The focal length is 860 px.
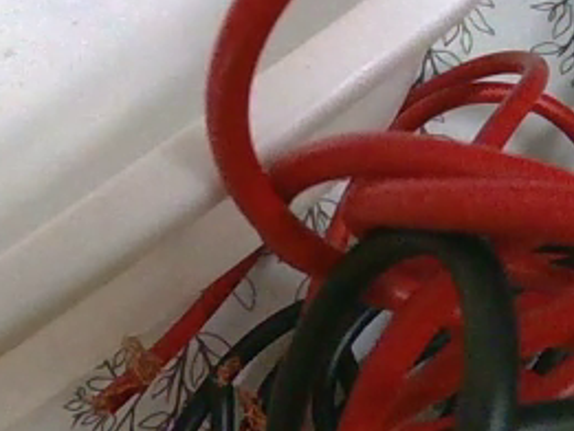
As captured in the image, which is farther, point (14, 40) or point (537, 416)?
point (14, 40)

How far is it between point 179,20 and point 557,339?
94 mm

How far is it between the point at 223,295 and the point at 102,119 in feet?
0.12

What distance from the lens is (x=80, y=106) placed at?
139 mm

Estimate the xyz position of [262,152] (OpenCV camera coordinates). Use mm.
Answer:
(-2, -5, 70)

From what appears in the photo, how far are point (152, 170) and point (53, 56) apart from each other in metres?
0.08

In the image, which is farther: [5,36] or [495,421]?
[5,36]

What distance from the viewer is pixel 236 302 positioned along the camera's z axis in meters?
0.13

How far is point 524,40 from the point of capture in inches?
5.70

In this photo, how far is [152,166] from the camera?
67mm

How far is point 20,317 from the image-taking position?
0.211 feet

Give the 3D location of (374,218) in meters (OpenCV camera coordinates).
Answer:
(0.007, 0.000, 0.064)

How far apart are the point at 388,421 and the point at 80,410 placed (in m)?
0.06

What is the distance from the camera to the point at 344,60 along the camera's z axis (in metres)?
0.07

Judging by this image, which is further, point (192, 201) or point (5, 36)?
point (5, 36)

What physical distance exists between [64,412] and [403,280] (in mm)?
72

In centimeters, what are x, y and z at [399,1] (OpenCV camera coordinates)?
(0.9, -1.8, 7.2)

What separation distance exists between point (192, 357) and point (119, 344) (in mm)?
11

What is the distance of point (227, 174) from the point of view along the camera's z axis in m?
0.07

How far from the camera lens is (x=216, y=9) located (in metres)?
0.14

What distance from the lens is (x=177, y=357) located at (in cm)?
12.7
